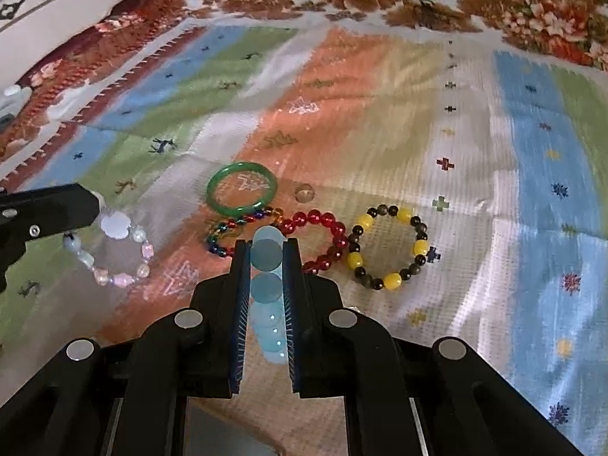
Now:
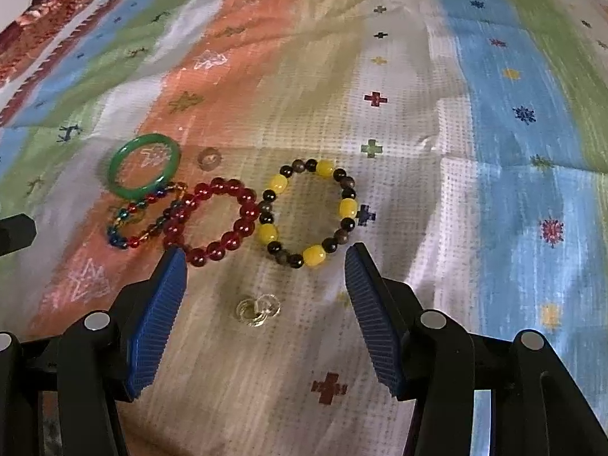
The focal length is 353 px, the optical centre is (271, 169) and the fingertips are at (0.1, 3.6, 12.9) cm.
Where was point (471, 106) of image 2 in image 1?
[519, 178]
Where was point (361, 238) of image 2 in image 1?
[428, 272]
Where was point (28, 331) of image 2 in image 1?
[111, 319]
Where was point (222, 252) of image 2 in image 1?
[316, 270]
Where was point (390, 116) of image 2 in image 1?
[455, 179]
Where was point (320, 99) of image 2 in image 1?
[400, 158]
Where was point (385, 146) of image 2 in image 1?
[451, 203]
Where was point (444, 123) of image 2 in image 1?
[497, 190]
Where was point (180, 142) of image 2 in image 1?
[276, 174]
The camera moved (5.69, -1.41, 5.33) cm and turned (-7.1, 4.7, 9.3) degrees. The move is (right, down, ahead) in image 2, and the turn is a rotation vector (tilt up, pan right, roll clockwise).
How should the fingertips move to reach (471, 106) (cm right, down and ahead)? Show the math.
Same point in image 1: (519, 178)
Lens distortion: too large to triangulate
Estimated depth ≈ 26.3 cm
Right of the camera ≈ 17.2 cm
Down from the camera ≈ -5.4 cm
From the fingertips = (right, down, depth) - fingertips = (17.2, -5.4, 26.3) - (0.1, 3.6, 12.9) = (17.1, -9.0, 13.4) cm
Between the fingers? no
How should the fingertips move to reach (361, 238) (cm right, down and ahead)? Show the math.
Same point in image 1: (428, 272)
Lens distortion: too large to triangulate
Estimated depth ≈ 22.0 cm
Right of the camera ≈ 5.8 cm
Down from the camera ≈ 4.5 cm
From the fingertips = (right, down, depth) - fingertips = (5.8, 4.5, 22.0) - (0.1, 3.6, 12.9) = (5.7, 0.9, 9.1) cm
Between the fingers? no
